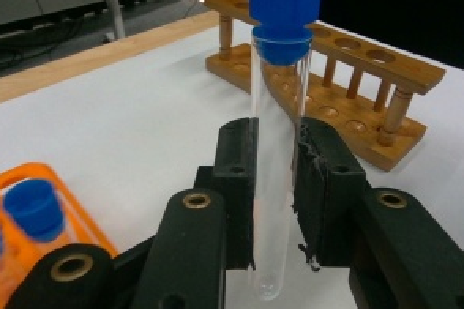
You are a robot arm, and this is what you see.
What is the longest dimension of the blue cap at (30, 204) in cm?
approximately 2.2 centimeters

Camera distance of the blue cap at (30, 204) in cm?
approximately 11.2 centimeters

